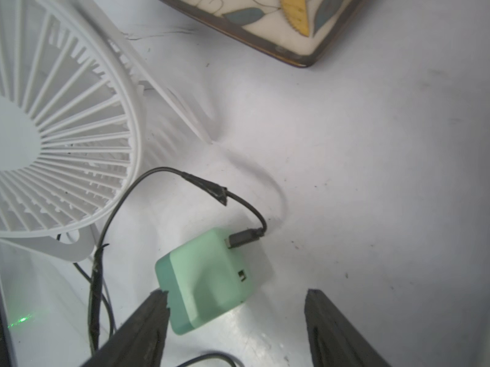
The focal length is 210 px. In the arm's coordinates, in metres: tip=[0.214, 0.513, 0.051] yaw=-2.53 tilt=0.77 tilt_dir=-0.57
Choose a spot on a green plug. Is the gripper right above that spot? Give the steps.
Green plug: at (206, 279)
Going straight down, the gripper lands at: (246, 297)
Error right in the image: about -0.021 m
Error up in the image: about 0.007 m
Image right, in the arm's axes = (cos(yaw), sin(yaw)) = (cos(-2.53), sin(-2.53)) = (-0.819, -0.574)
Image up, in the arm's axes = (-sin(yaw), cos(yaw)) = (0.574, -0.819)
Move = error right * image right + error up * image up = -0.021 * (-0.819, -0.574) + 0.007 * (0.574, -0.819) = (0.021, 0.006) m
Target = tip + move = (0.214, 0.513) + (0.021, 0.006) = (0.235, 0.519) m
Length of the move = sqrt(0.021^2 + 0.006^2) = 0.022 m
Lined up (within 0.02 m)? 0.022 >= 0.02, so no
